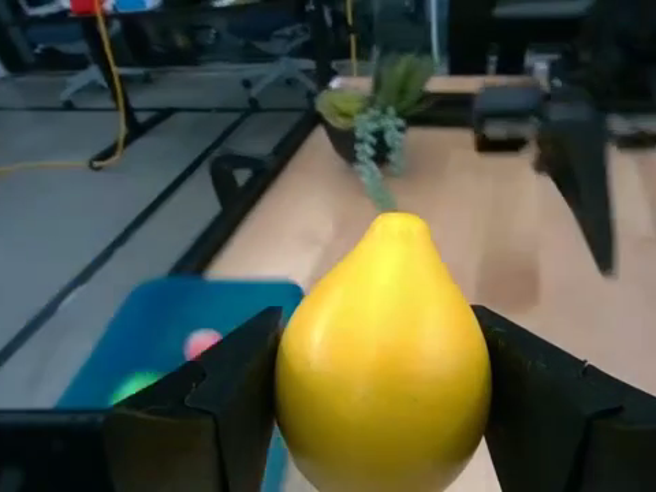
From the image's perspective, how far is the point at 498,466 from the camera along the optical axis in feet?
0.290

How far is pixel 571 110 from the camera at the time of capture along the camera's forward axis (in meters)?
0.217

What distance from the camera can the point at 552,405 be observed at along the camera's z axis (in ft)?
0.222

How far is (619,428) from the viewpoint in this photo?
0.177 feet

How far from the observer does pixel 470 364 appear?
79 mm

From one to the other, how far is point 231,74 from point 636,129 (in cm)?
364.3

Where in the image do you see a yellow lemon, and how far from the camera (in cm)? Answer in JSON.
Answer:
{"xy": [383, 362], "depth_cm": 7.5}

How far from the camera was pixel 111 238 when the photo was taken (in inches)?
79.14

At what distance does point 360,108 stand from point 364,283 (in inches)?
16.63

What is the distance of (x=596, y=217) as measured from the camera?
21.7cm

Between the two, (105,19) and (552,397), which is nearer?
(552,397)

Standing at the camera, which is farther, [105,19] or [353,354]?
[105,19]

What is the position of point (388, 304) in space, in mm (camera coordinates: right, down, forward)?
(11, 10, 79)

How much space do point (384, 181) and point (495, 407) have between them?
42.1 centimetres

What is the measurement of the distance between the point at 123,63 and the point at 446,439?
424.5 cm

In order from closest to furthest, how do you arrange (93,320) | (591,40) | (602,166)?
(602,166), (591,40), (93,320)

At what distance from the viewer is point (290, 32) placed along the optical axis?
2798 millimetres

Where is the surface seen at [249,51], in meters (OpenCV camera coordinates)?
(-0.588, -1.460, 3.330)
